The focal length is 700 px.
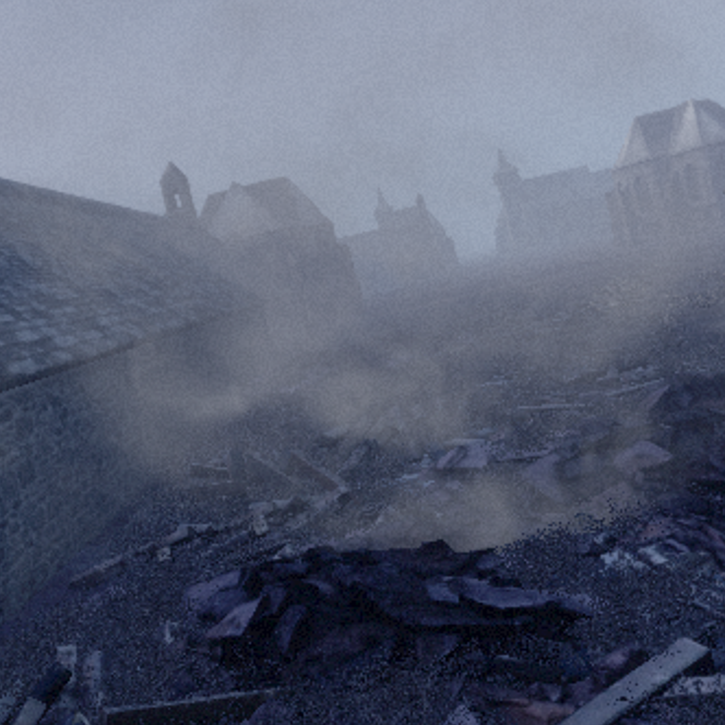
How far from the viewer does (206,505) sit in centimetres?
1053

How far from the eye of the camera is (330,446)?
1253 cm

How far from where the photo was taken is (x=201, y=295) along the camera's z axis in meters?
23.2

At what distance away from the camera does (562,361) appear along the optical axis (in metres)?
16.7

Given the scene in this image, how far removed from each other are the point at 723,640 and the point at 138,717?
4.18 m

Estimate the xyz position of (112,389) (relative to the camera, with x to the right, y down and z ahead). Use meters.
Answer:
(-4.76, 0.51, 12.77)

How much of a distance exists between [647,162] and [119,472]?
227ft

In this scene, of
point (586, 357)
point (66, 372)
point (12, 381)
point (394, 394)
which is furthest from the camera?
point (586, 357)

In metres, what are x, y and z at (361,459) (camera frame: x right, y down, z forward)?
(-0.10, 1.47, 11.29)

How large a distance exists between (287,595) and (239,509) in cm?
360

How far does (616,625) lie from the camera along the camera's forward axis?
5915 mm

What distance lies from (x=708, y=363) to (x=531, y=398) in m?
3.42

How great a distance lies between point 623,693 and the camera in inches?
203

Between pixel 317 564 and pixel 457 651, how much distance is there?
152 cm

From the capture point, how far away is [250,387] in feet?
81.9

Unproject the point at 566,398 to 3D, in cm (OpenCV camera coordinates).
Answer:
(357, 57, 1369)

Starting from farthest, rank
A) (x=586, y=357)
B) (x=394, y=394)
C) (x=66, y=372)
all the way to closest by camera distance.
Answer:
(x=586, y=357)
(x=394, y=394)
(x=66, y=372)

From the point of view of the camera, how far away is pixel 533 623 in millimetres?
5860

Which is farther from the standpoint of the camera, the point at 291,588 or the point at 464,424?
the point at 464,424

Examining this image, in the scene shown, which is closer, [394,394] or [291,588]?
[291,588]

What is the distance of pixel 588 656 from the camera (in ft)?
18.7

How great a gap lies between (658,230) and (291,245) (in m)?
37.7

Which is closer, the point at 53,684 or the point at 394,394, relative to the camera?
the point at 53,684
